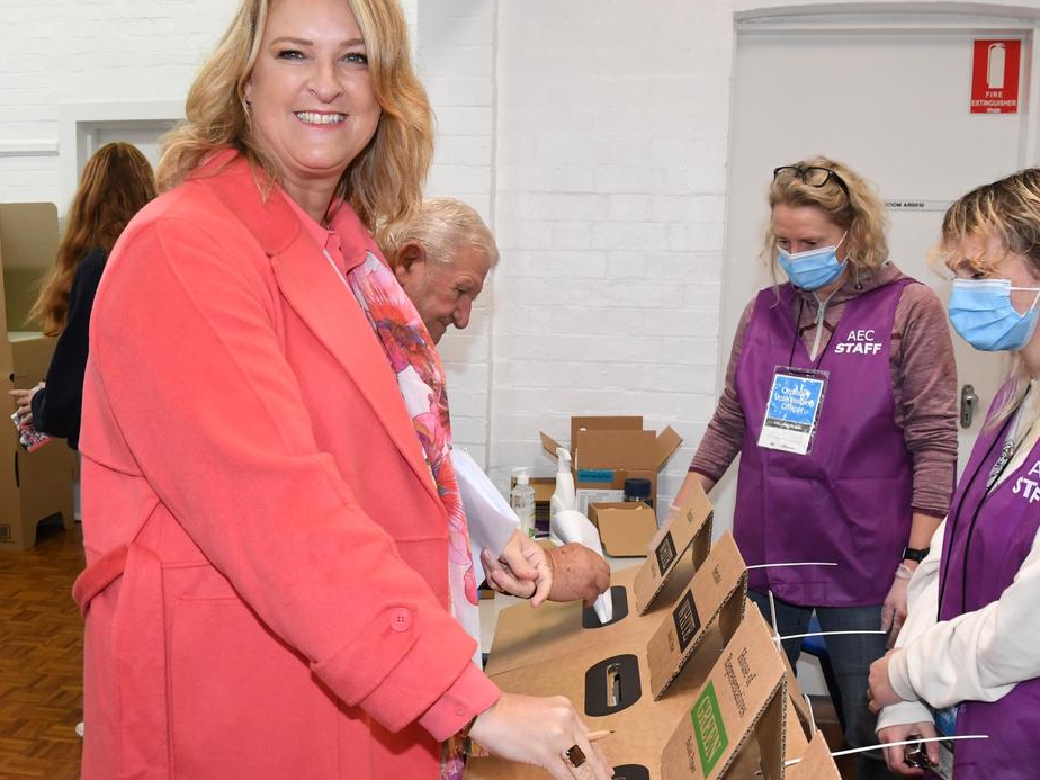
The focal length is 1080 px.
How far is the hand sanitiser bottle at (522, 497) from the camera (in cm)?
277.9
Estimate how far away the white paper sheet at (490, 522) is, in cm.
146.7
